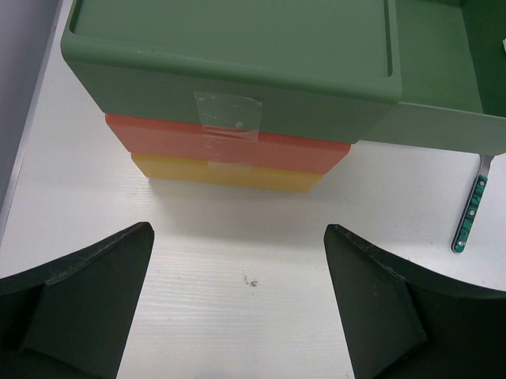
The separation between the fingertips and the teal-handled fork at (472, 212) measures 38.1 centimeters.
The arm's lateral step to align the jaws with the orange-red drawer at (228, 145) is 1.2 centimeters to the left.
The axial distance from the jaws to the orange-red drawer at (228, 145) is 11.5 centimeters.
